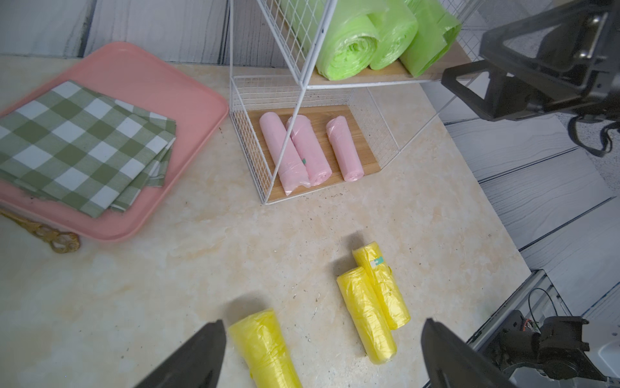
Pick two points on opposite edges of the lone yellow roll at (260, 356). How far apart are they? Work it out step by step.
Physical size ≈ 5.2 cm
Endpoints: (246, 362), (286, 347)
Size in pixels = sqrt((286 - 246)^2 + (362 - 347)^2) = 43 px
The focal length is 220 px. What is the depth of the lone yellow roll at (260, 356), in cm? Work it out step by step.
Distance from the camera = focal length * physical size / size in pixels = 220 * 5.2 / 43 = 26.6 cm
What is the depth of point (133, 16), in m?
0.363
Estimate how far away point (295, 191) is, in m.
0.410
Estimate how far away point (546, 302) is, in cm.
58.6
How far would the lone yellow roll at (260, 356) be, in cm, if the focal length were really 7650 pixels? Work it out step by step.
Distance from the camera = focal length * physical size / size in pixels = 7650 * 5.2 / 43 = 925.1 cm
